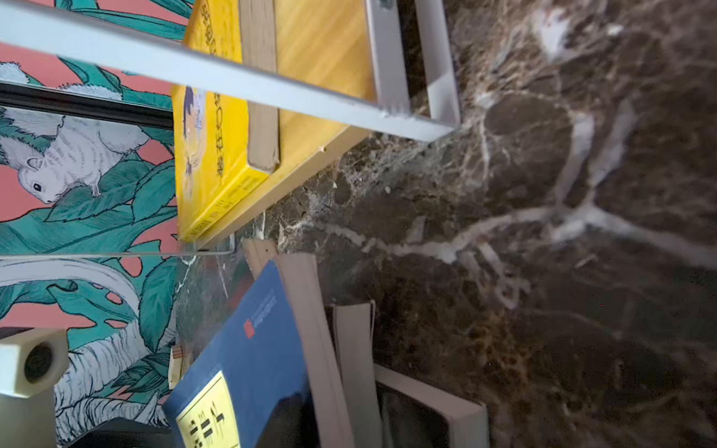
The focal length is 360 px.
Prompt: If I drew a straight line from the point at (335, 400) to the point at (398, 189), how long would it be (m)? Digits only.
Response: 0.085

Prompt: How much greater is the camera distance to the point at (73, 200) than to the point at (199, 382) (m)? Digits only.
Response: 0.471

Prompt: Estimate the distance between the camera and the point at (358, 254). In m, please. Digits only.
Response: 0.181

